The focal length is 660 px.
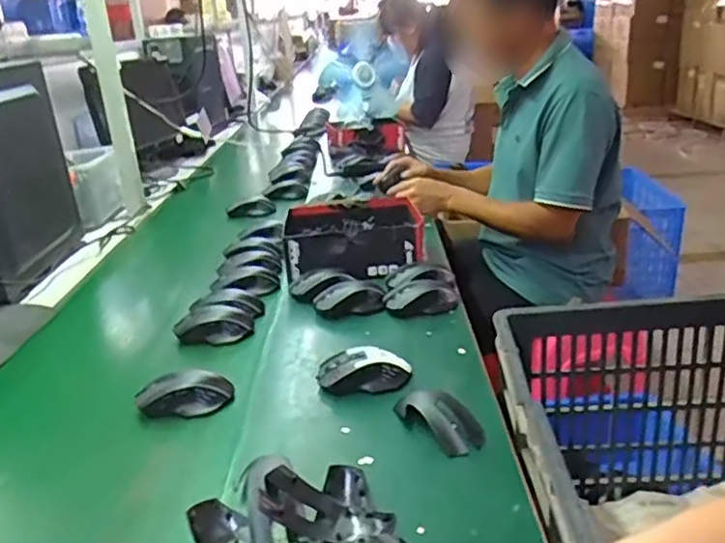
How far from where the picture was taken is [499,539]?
584 mm

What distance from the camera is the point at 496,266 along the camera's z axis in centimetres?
155.5

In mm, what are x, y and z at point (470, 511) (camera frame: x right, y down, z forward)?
(100, 223, 609)

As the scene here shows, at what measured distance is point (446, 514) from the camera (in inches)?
23.94

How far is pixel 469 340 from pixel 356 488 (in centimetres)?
35.9

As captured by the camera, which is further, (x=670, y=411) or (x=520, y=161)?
(x=520, y=161)

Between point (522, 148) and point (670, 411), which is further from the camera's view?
point (522, 148)

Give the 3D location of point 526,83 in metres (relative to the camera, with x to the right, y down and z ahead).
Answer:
(0.348, -0.399, 1.393)

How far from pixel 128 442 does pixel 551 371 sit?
1.769ft

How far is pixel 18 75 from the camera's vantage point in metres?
1.25

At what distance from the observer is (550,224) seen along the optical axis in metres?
1.35

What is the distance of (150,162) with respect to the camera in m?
2.15

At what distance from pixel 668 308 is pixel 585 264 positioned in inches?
24.22

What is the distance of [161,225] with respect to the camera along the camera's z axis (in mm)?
1737

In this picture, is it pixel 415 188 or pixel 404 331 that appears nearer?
pixel 404 331

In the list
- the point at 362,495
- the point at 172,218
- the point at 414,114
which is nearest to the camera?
the point at 362,495

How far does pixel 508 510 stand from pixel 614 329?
319 millimetres

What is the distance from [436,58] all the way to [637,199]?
971 millimetres

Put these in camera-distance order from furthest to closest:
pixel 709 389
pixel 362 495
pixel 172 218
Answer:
pixel 172 218
pixel 709 389
pixel 362 495

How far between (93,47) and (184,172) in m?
0.60

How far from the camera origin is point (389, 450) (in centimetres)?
70.1

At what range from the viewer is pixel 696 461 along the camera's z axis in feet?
2.98

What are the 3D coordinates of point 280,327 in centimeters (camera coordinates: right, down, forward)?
(-12.6, 8.6, 101.4)
